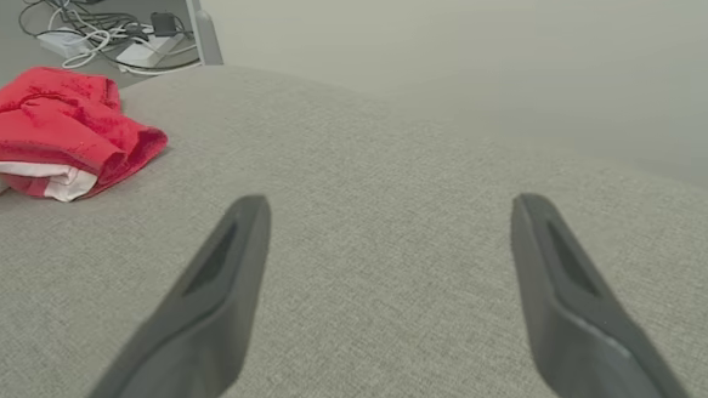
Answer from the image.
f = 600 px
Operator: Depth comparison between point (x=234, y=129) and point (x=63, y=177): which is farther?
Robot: Point (x=234, y=129)
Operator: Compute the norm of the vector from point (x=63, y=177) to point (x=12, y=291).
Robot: About 9.1 cm
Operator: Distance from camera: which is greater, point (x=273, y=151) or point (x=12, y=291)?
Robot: Point (x=273, y=151)
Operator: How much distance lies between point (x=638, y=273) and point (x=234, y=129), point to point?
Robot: About 30.2 cm
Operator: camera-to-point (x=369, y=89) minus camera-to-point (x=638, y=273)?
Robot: About 66.1 cm
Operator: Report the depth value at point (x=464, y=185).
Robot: About 37.1 cm
